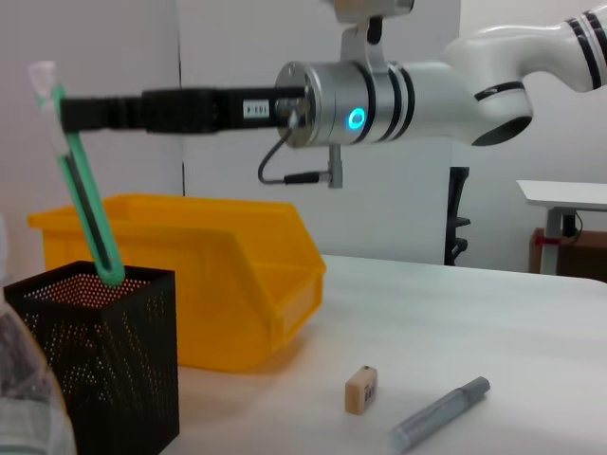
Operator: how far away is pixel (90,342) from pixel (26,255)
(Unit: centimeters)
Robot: 35.3 centimeters
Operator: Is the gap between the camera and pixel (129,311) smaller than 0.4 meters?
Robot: yes
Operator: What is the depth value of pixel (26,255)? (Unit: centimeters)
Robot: 60.1 centimeters
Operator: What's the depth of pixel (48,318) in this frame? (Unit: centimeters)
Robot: 29.9 centimeters
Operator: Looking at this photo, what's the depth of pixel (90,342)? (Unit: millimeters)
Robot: 295 millimeters
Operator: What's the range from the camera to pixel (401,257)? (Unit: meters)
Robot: 0.848 meters
